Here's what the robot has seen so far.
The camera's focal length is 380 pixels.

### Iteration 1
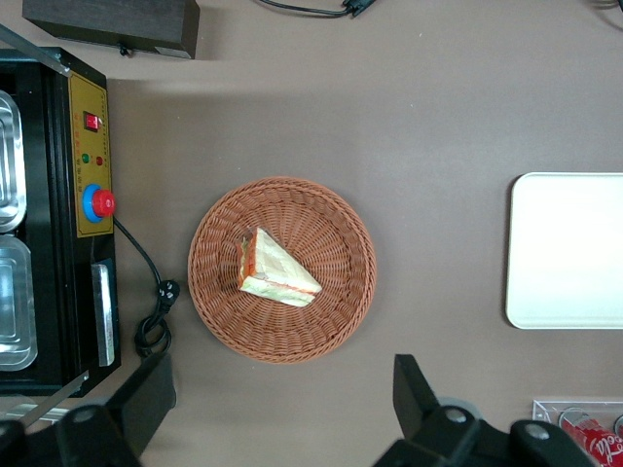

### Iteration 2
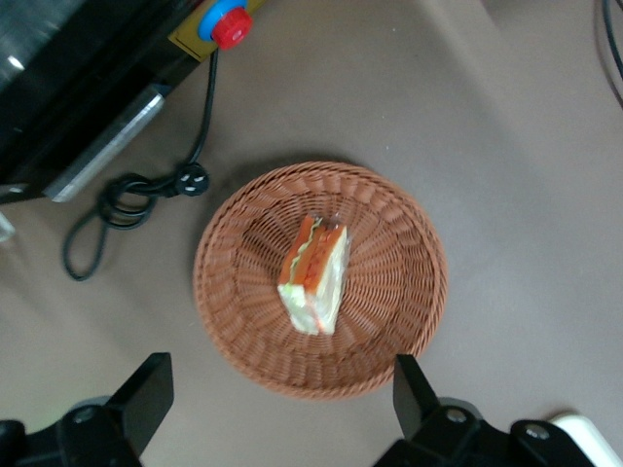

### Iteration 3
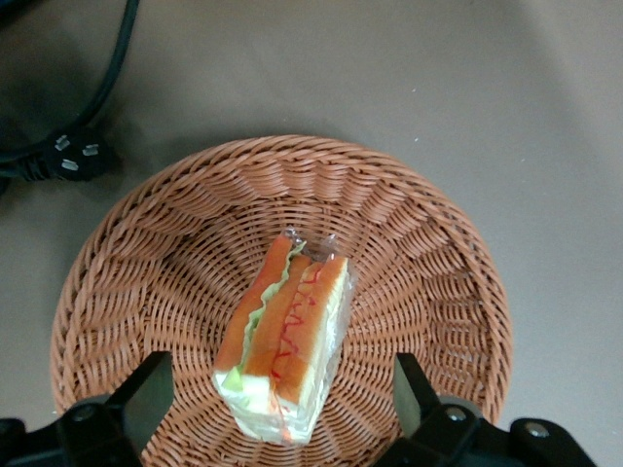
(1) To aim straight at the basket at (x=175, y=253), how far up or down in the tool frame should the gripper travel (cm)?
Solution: About 2.5cm up.
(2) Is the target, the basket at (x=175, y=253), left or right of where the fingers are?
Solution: The basket at (x=175, y=253)? left.
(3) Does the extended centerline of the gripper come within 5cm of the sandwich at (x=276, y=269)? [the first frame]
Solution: no
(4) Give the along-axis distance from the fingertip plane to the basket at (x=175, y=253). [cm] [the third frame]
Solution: Around 10.7cm to go.
